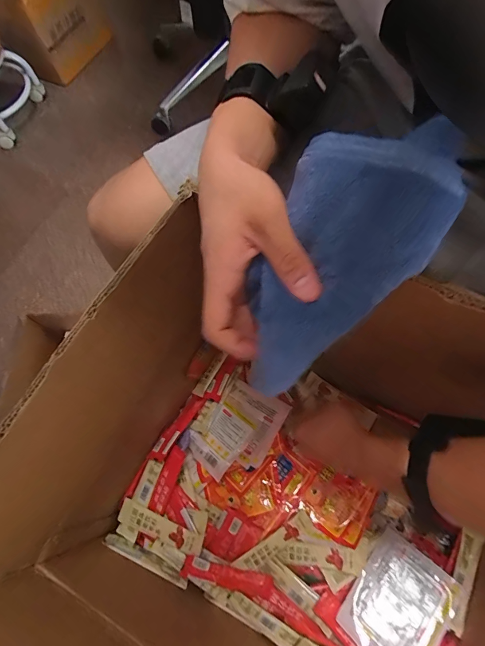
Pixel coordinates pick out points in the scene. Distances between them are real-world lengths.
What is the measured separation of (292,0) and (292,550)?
66.1 cm

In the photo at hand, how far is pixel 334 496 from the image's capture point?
562 millimetres

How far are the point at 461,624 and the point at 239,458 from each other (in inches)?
14.67

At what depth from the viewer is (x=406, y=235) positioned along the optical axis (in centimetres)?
21.4

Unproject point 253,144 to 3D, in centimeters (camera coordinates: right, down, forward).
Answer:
(0.9, -14.1, 27.8)

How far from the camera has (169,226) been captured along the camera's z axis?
0.307 meters

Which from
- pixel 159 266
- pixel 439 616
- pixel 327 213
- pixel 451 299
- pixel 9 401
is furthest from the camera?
pixel 9 401

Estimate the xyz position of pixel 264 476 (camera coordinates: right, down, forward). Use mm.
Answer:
(36, 247, 570)

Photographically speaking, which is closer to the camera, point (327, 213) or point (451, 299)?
point (327, 213)

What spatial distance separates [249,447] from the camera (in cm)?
56.2

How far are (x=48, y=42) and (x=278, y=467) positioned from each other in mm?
1606

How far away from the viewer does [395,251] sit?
0.710ft

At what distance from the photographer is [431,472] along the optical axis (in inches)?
12.16

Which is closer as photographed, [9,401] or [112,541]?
[112,541]

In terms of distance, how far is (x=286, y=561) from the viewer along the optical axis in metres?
0.536

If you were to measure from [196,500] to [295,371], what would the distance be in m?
0.421

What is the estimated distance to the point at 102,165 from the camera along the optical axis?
1.241 metres

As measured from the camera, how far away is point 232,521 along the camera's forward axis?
0.525 meters

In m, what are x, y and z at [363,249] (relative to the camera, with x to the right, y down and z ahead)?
(0.074, -0.045, 0.216)

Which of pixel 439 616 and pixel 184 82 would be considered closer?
pixel 439 616

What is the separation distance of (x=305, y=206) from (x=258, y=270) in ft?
0.171

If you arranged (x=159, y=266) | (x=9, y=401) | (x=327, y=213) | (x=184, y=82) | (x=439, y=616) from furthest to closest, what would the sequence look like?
(x=184, y=82) → (x=9, y=401) → (x=439, y=616) → (x=159, y=266) → (x=327, y=213)

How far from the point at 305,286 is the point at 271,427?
392mm
